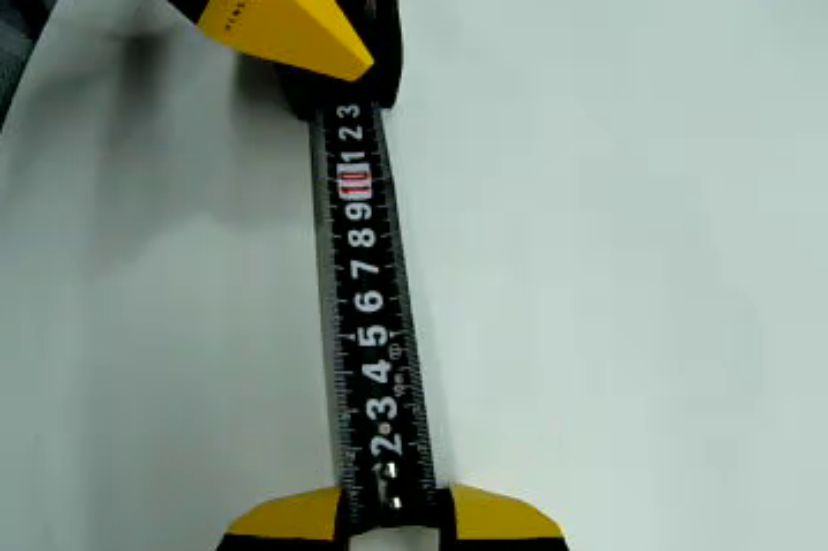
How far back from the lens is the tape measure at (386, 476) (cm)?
10.6 cm

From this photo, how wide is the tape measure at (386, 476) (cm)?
2.2 cm

